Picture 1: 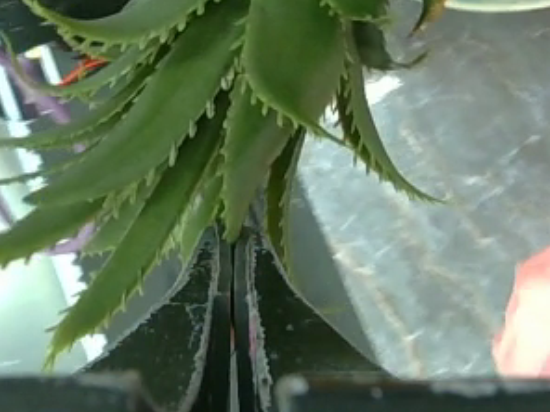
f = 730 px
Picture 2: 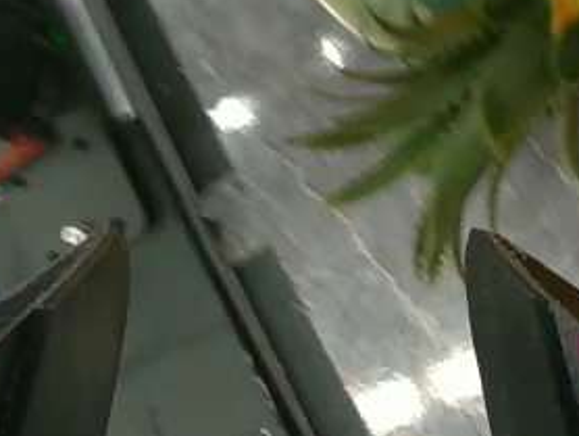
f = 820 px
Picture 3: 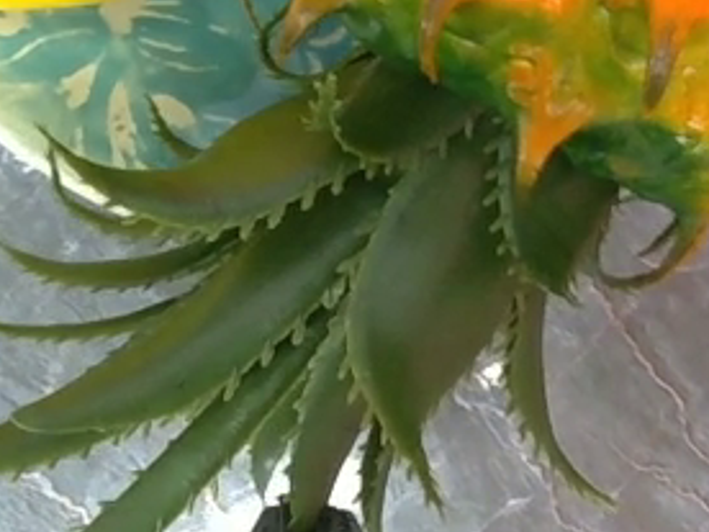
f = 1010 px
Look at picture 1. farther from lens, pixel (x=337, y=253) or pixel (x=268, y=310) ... Pixel (x=337, y=253).
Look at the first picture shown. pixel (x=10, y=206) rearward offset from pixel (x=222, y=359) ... 37.2cm.
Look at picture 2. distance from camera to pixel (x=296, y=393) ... 37.7cm.
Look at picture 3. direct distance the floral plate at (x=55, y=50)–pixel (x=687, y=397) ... 14.1cm.
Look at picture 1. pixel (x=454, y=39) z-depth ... 38.5cm.
